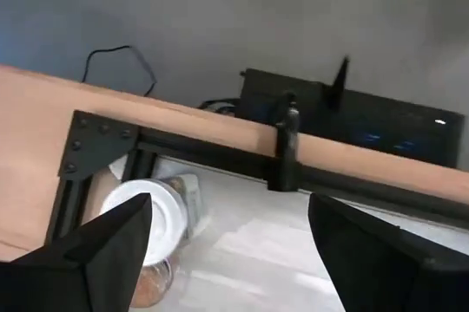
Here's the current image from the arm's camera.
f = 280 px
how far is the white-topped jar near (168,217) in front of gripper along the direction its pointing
2.8 cm
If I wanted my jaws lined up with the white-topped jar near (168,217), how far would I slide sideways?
left 3.0 cm
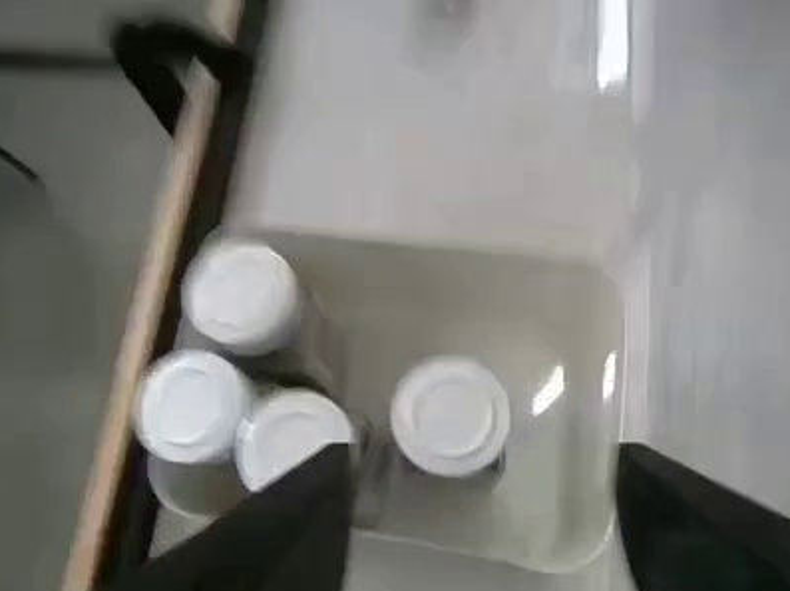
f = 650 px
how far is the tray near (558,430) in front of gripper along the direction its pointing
20.8 cm
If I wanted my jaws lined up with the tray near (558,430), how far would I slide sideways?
right 5.5 cm
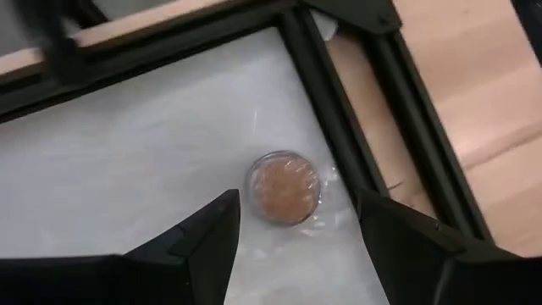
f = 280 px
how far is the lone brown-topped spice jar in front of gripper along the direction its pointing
3.6 cm
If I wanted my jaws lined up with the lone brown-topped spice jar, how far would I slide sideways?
left 0.6 cm
